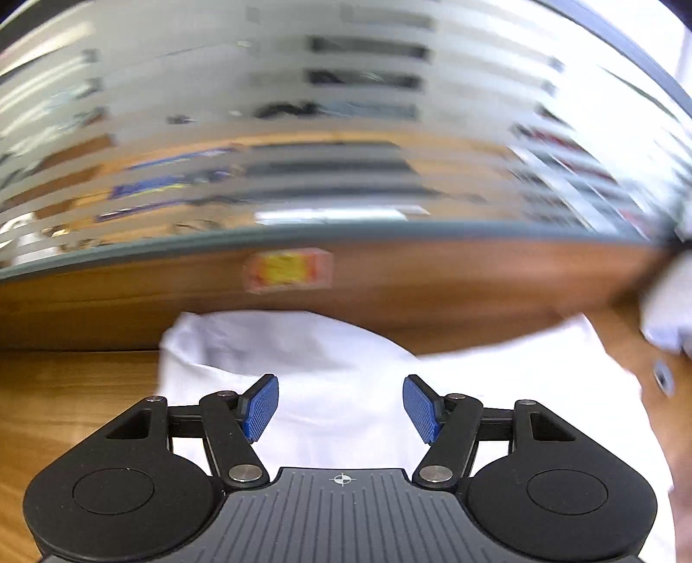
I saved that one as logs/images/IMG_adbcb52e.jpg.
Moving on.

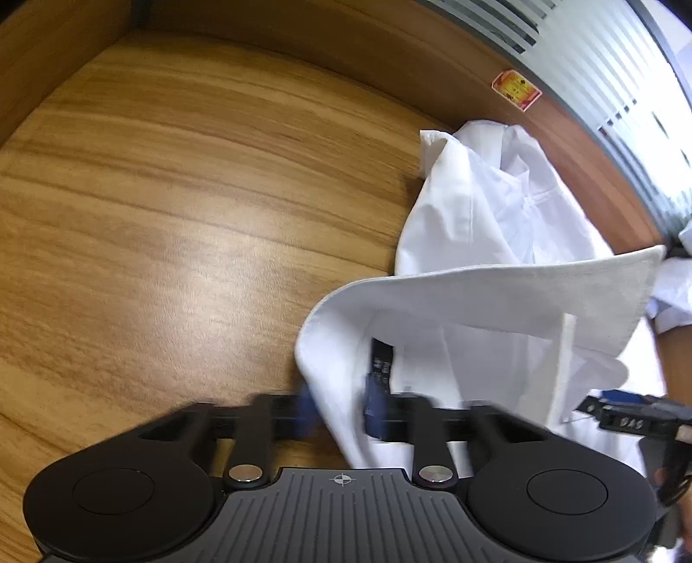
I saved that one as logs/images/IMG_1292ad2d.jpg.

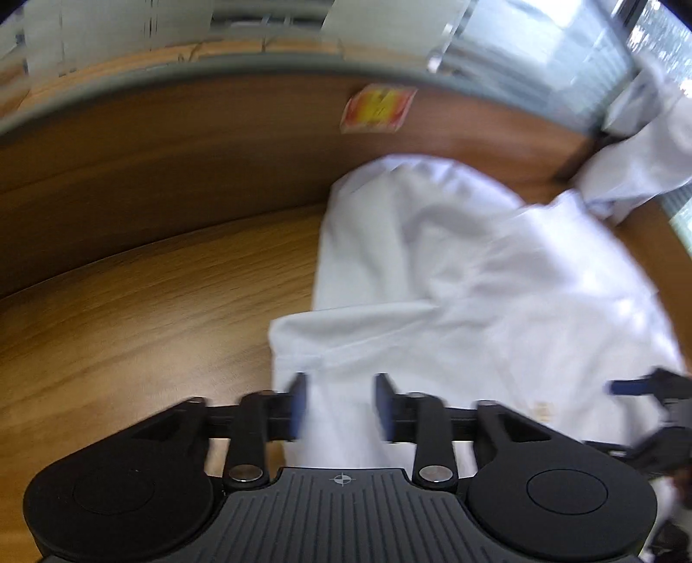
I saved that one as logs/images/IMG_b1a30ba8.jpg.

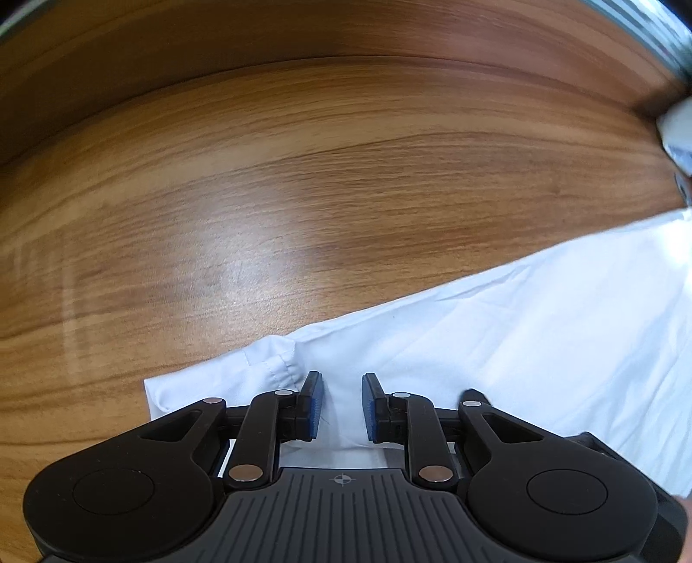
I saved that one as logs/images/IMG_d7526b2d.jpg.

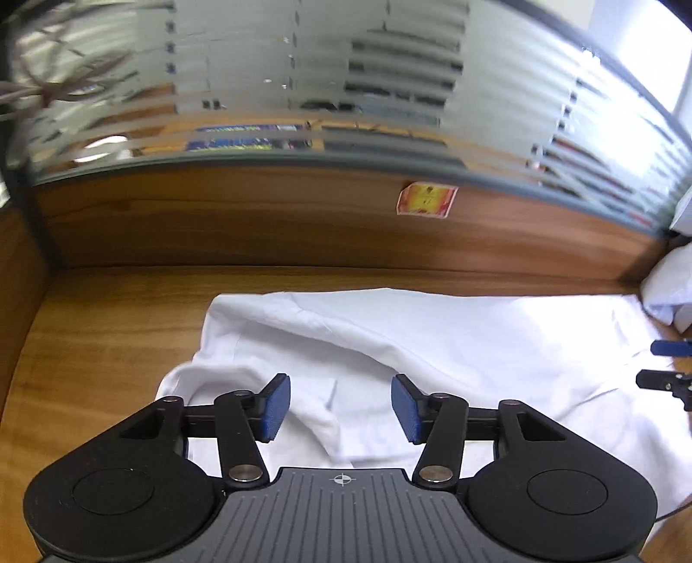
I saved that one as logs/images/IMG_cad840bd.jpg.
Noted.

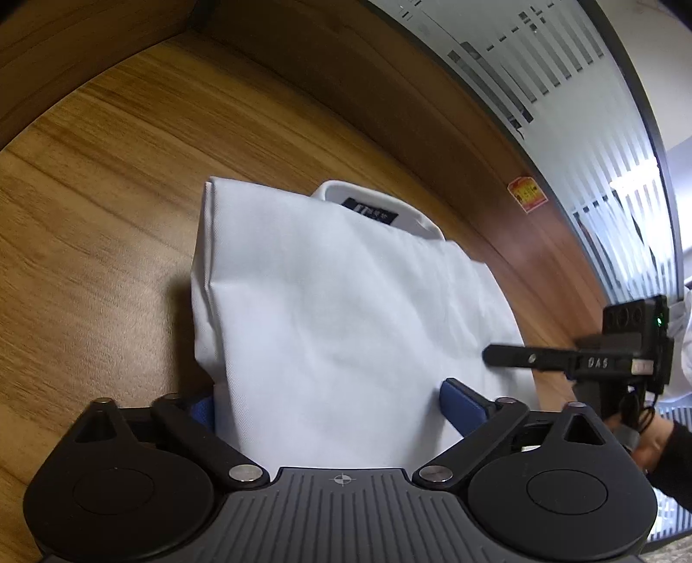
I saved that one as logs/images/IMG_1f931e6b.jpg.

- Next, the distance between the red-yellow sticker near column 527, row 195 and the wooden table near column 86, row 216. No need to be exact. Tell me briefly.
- Roughly 19 inches in a straight line.
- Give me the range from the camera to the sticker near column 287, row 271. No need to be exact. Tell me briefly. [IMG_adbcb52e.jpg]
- The sticker near column 287, row 271 sits about 11 inches away.
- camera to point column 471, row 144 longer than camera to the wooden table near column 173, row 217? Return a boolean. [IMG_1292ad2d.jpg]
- True
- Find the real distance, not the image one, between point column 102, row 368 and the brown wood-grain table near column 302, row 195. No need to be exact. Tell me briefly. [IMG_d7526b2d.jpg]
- Around 7 inches.
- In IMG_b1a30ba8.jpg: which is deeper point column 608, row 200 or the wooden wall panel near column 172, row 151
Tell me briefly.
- Point column 608, row 200 is the more distant one.
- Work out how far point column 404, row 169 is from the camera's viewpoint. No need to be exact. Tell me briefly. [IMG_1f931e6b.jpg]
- Roughly 16 inches from the viewpoint.
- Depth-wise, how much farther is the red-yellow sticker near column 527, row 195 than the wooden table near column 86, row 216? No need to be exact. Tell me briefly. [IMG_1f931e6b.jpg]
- Estimated 10 inches.
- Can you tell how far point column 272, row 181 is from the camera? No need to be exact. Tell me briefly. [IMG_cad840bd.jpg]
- The camera is 10 inches from point column 272, row 181.
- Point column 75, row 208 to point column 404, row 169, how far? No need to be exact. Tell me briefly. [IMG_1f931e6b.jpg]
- ~15 inches
